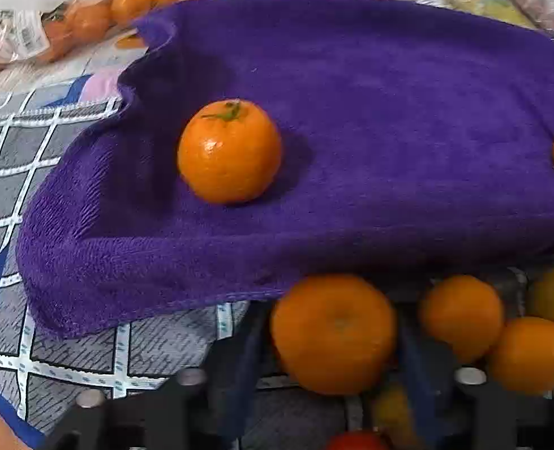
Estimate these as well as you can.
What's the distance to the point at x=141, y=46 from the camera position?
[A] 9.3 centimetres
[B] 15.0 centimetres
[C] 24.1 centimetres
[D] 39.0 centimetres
C
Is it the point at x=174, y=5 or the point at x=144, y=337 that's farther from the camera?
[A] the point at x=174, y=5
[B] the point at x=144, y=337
A
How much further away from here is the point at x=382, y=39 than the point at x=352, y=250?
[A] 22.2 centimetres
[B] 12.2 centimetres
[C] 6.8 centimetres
B
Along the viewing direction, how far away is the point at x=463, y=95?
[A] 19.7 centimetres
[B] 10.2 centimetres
A
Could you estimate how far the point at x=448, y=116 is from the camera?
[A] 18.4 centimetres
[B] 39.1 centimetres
A
